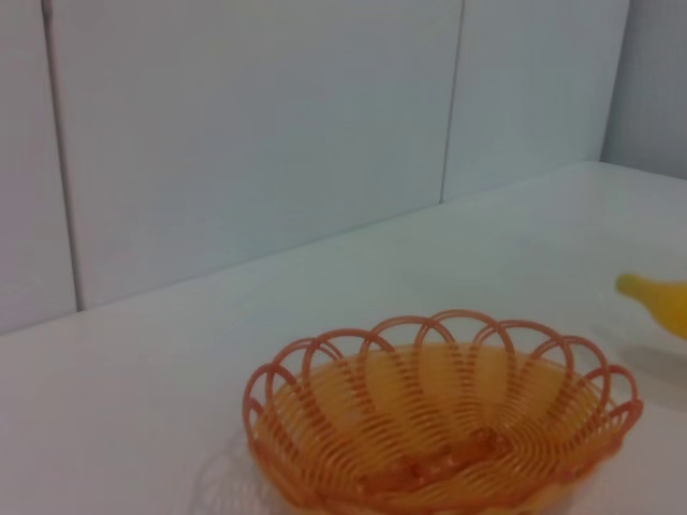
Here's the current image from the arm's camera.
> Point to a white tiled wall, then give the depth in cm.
268,128, 48.9 cm
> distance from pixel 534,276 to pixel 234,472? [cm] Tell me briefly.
Looks like 31.4 cm.
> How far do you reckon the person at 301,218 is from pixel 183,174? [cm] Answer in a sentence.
I can't see the person here.
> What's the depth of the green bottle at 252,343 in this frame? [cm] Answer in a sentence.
I'd need a view that shows the green bottle, and this one doesn't.
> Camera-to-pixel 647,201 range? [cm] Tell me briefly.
Around 72.9 cm.
